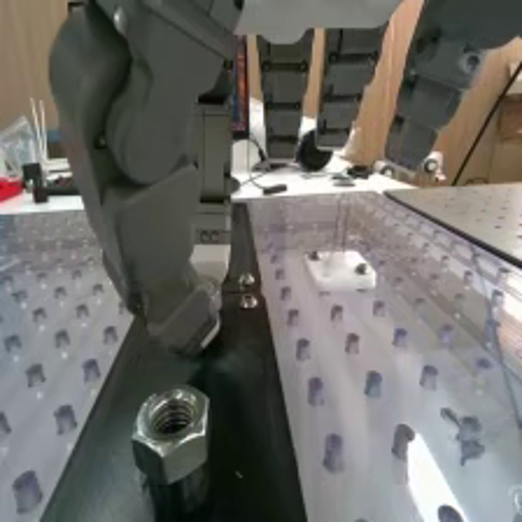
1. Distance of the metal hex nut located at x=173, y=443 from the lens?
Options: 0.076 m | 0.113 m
0.076 m
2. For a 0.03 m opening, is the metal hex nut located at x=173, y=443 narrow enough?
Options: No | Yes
Yes
